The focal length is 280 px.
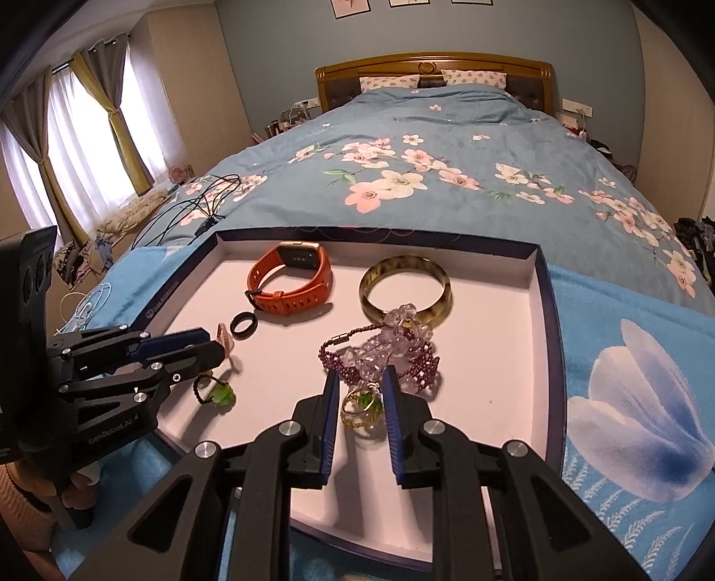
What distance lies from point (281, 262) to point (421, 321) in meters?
0.132

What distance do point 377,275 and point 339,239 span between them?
43mm

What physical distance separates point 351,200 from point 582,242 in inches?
15.00

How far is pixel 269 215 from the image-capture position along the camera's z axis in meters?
0.453

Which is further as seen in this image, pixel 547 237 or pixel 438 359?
pixel 547 237

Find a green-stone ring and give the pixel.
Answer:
[216, 393]

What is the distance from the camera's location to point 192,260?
0.236 m

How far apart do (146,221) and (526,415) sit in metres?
2.387

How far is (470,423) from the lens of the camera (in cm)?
12.1

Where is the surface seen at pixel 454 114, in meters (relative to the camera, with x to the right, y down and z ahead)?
(0.489, -0.997, 1.081)

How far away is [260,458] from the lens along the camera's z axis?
62mm

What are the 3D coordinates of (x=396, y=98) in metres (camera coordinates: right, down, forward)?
(0.232, -1.325, 1.334)

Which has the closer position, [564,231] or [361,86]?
[564,231]

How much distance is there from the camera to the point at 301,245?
0.682 ft

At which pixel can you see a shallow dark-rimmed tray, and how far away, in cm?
[547,313], 12.9 cm

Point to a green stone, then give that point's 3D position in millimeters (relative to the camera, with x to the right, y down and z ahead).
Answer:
[359,404], at (0, 47, 130)

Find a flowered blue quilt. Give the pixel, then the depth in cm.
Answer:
(425, 148), 63.8 cm

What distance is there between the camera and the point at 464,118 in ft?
3.406

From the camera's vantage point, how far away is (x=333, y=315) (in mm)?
186

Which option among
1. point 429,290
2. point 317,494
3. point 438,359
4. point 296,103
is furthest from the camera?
point 296,103

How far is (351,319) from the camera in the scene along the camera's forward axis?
7.11 inches
